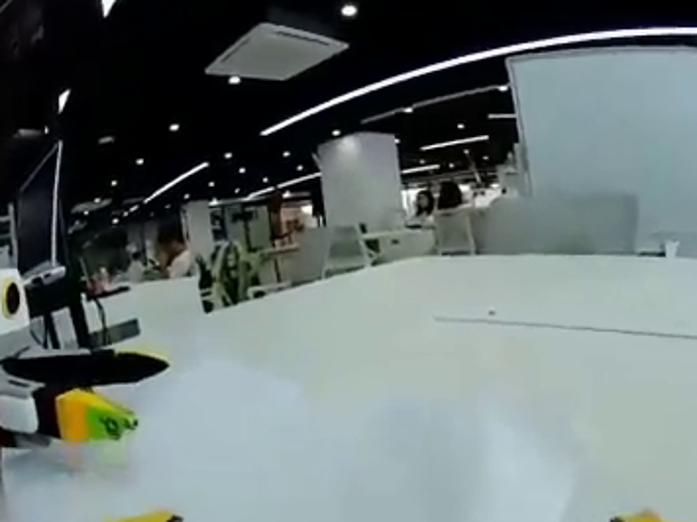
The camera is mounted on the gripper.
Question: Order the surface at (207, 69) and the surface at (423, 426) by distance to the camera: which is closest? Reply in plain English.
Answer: The nearer one is the surface at (423, 426).

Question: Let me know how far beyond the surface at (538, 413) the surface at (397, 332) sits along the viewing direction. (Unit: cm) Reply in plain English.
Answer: The surface at (397, 332) is 21.6 cm farther back.

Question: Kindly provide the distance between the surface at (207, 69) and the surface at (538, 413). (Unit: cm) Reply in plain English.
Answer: approx 376.8 cm

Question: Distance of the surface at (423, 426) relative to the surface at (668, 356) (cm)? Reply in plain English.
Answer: 19.9 cm or so.

